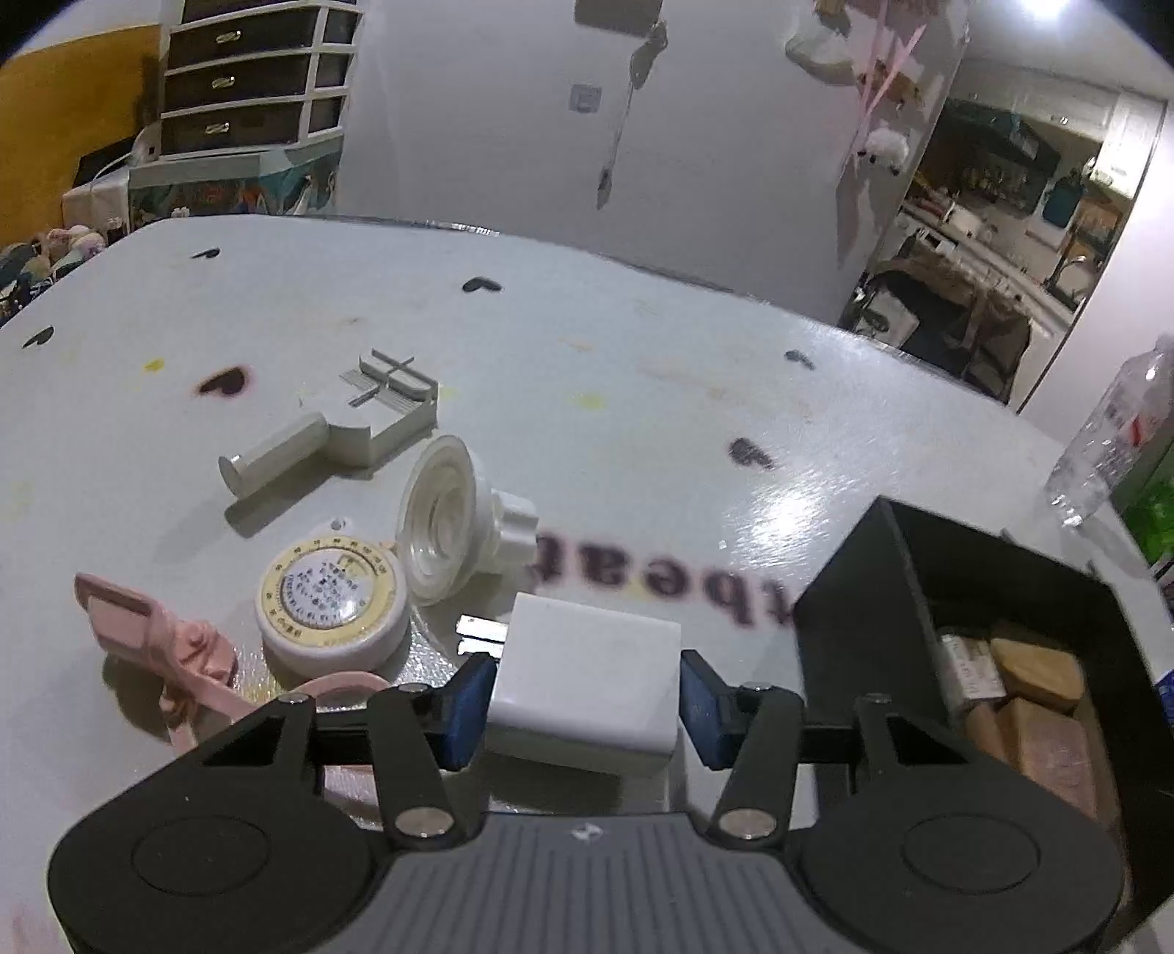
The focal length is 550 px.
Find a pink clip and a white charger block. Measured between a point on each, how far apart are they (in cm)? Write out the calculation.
Pink clip: at (162, 646), depth ≈ 11.3 cm
White charger block: at (588, 668), depth ≈ 14.2 cm
Gap in the image plane ≈ 11.5 cm
Depth gap = 14.2 − 11.3 = 2.9 cm
Straight-line distance = √(gap in the image plane² + depth gap²) = √(11.5² + 2.9²) = 11.9 cm
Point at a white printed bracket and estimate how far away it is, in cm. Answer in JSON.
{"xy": [345, 434], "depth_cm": 20.5}
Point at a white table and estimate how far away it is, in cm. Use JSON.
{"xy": [661, 353], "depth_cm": 34.6}
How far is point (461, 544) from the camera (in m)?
0.165
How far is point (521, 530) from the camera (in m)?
0.185
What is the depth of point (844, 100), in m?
0.699
